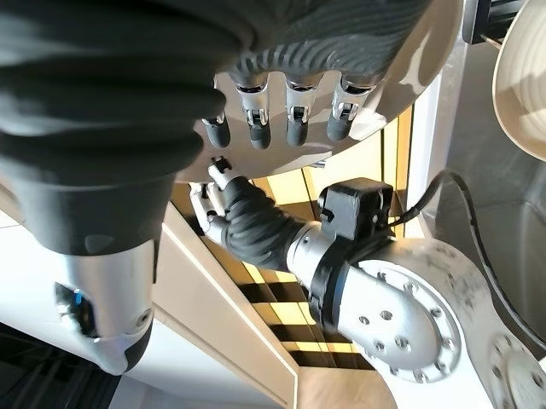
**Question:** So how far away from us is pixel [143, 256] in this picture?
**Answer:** I'd estimate 0.088 m.

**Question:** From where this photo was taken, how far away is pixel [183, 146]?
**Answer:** About 0.069 m.

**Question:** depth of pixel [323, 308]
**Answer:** Roughly 0.205 m from the viewpoint.

